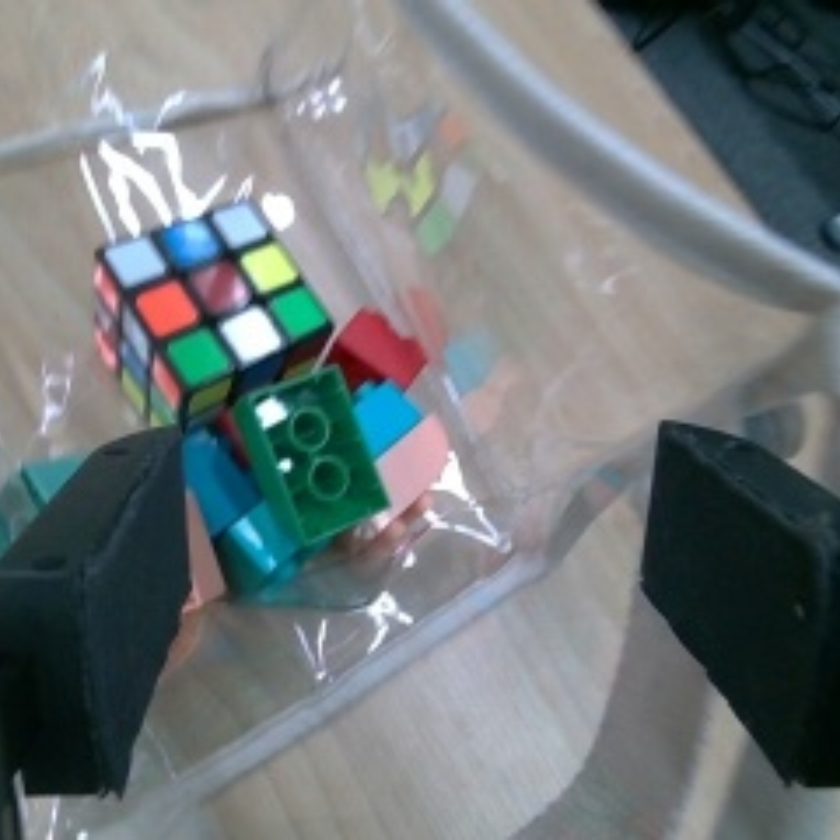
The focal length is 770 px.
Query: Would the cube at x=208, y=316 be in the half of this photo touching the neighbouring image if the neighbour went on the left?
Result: Yes
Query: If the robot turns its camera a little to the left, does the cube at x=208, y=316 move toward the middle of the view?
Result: Yes
